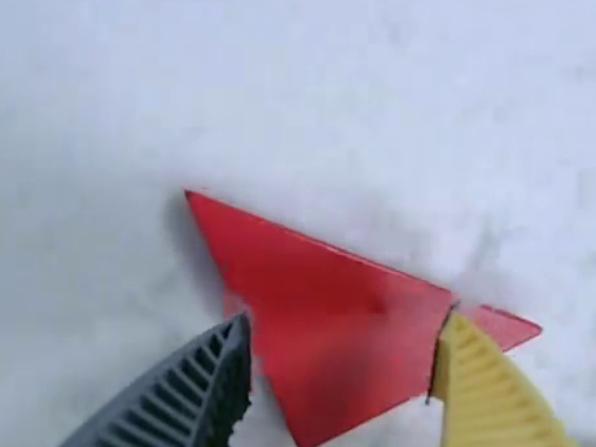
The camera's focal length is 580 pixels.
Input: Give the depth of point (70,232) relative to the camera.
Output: Roughly 13.1 centimeters.
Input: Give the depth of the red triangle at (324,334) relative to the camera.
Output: Roughly 14.1 centimeters.
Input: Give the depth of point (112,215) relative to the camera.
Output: Roughly 13.2 centimeters.
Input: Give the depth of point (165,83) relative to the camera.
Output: Roughly 13.2 centimeters.
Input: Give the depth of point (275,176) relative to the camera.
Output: Roughly 13.9 centimeters.
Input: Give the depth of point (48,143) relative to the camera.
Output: Roughly 12.8 centimeters.
